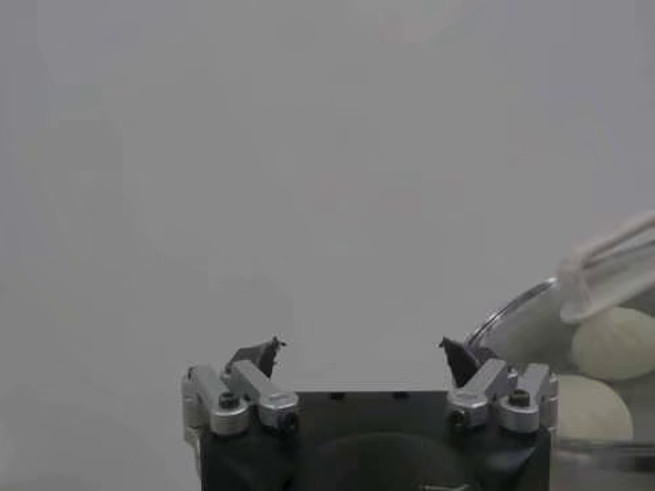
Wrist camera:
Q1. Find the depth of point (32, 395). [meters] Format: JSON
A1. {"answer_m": 0.604}

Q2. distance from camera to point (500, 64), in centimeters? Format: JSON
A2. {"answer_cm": 57.2}

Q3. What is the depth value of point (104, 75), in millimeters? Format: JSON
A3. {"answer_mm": 565}

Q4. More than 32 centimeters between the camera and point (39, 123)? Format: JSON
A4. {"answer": true}

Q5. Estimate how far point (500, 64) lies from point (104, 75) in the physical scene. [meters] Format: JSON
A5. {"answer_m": 0.515}

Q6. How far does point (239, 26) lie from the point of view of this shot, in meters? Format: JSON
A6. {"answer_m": 0.558}

